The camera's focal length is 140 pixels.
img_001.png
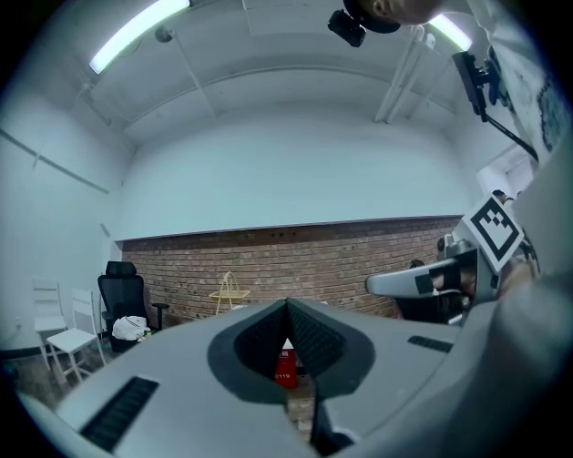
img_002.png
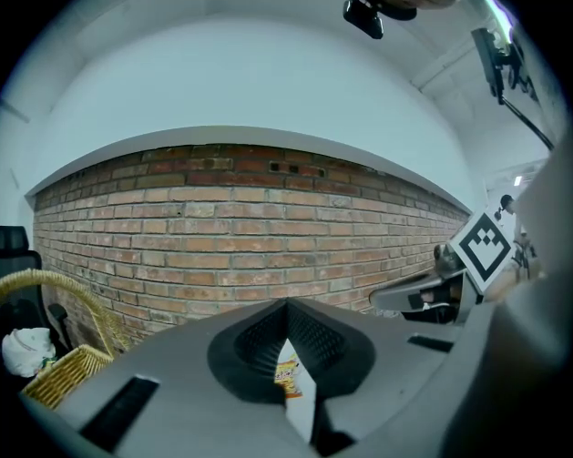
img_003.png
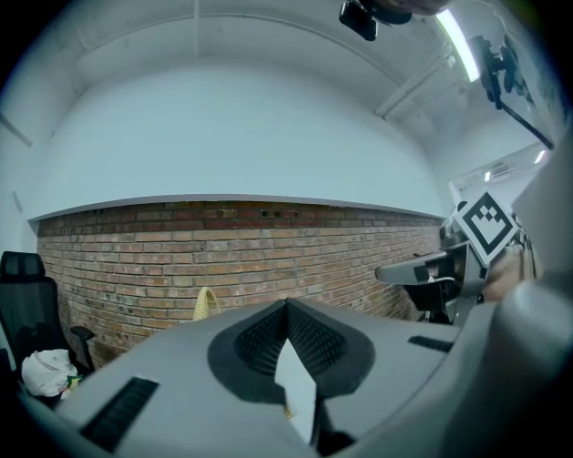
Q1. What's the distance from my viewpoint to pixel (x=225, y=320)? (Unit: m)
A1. 0.07 m

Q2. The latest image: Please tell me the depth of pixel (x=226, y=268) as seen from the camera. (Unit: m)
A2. 0.66 m

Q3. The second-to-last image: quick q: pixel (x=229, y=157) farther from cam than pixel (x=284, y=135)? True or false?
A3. true

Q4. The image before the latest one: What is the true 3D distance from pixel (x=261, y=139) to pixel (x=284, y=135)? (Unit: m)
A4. 0.08 m

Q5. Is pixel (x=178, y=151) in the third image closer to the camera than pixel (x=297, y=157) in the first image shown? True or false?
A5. true

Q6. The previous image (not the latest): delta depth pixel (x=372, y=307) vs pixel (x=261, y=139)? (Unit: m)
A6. 0.17 m

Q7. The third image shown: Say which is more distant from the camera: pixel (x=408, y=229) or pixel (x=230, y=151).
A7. pixel (x=408, y=229)

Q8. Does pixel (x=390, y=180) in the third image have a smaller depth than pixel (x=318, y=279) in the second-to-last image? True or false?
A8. false

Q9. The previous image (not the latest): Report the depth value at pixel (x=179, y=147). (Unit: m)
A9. 0.41 m

